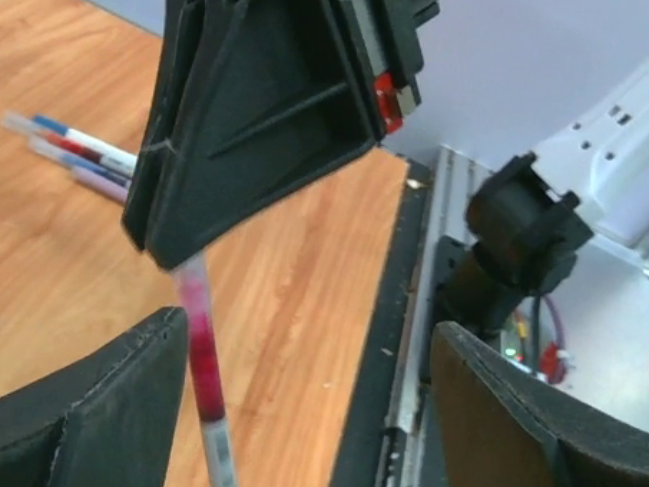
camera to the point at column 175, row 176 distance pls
Roughly 17.8 cm
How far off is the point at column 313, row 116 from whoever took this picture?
Roughly 19.9 cm
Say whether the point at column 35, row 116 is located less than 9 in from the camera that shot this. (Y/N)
N
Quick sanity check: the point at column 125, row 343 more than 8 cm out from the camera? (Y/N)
Y
